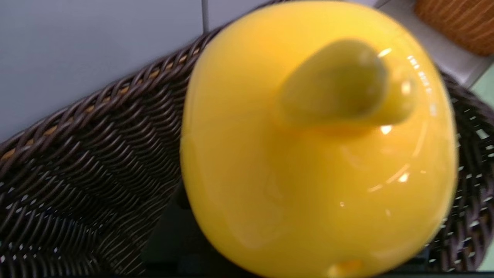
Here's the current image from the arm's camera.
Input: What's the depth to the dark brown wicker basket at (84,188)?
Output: Approximately 16 centimeters
